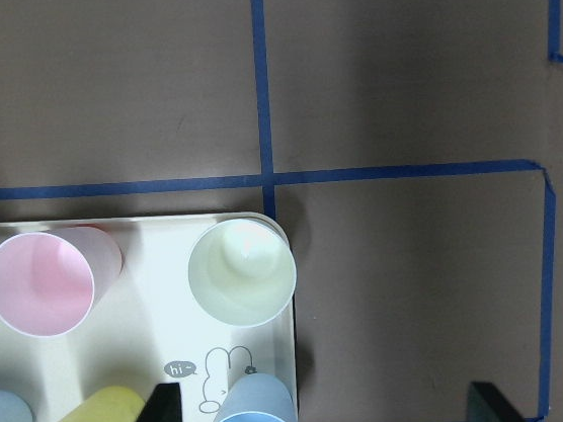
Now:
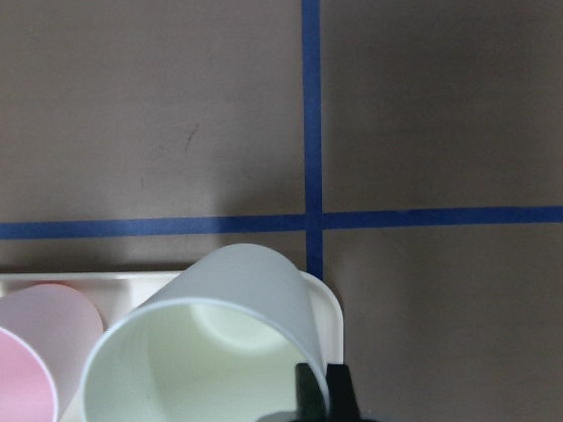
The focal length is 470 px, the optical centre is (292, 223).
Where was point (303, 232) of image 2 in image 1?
[260, 187]
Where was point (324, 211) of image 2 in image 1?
[274, 171]
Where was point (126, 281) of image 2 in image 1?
[137, 223]
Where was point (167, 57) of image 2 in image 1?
[163, 68]
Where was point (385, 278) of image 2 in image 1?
[319, 219]
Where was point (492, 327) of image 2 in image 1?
[397, 252]
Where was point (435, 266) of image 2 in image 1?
[354, 209]
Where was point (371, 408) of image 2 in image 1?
[314, 314]
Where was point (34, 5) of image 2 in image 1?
[73, 36]
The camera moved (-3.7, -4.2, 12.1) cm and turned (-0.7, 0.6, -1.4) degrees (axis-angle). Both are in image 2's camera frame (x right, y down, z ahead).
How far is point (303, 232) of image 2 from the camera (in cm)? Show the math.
Match in image 1: (260, 187)
Lens distortion: small
Without the rotation = (260, 187) rotated by (0.7, -0.6, 1.4) degrees = (256, 180)
Shift in y = 180 − 232 = -52 px
Pixels from centre = 180 − 223 = -43 px
Depth = (focal length × move down − pixels from centre × move ahead) ÷ shift = (470 × (-4.2) − (-43) × 12.1) ÷ (-52) = (-1974 − (-520.3)) ÷ (-52) = -1453.7 ÷ (-52) = 28.0 cm
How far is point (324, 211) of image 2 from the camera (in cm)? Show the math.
Match in image 1: (274, 171)
Lens distortion: small
Without the rotation = (274, 171) rotated by (0.7, -0.6, 1.4) degrees = (270, 165)
Shift in x = 270 − 324 = -54 px
Pixels from centre = 270 − 292 = -22 px
Depth = (focal length × move right − pixels from centre × move ahead) ÷ shift = (470 × (-3.7) − (-22) × 12.1) ÷ (-54) = (-1739 − (-266.2)) ÷ (-54) = -1472.8 ÷ (-54) = 27.3 cm
